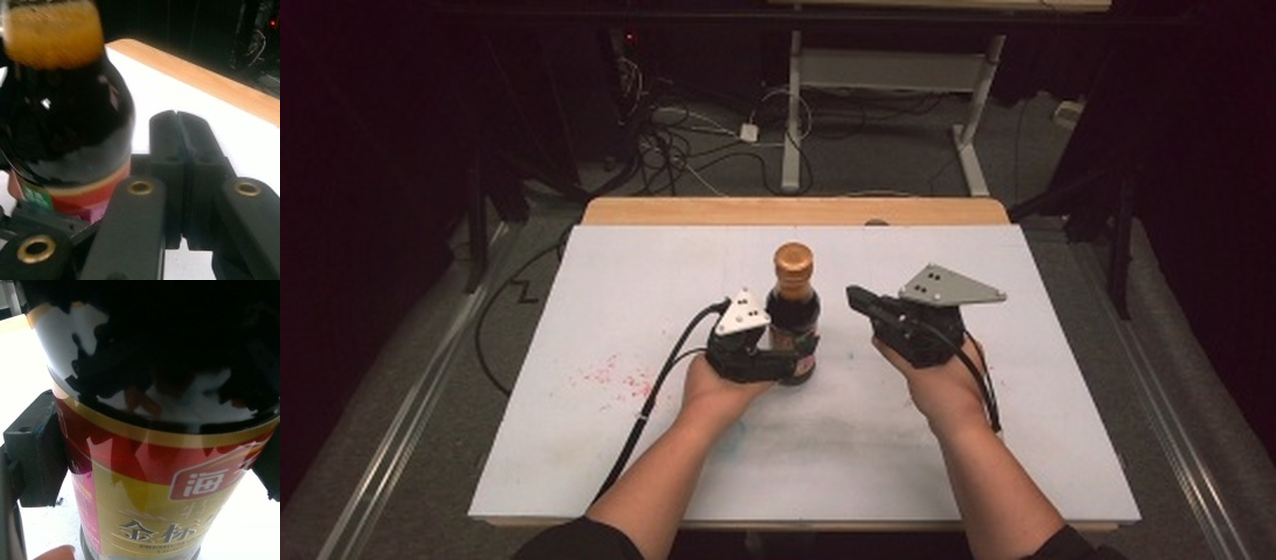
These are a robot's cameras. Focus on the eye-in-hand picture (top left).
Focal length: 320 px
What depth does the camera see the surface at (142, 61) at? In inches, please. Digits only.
22.7
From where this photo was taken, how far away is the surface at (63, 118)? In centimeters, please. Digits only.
12.7
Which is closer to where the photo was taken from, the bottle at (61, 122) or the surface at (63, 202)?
bottle at (61, 122)
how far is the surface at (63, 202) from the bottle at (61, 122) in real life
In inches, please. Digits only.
1.6
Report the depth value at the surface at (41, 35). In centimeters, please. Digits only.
11.6
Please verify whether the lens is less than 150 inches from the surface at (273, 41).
yes
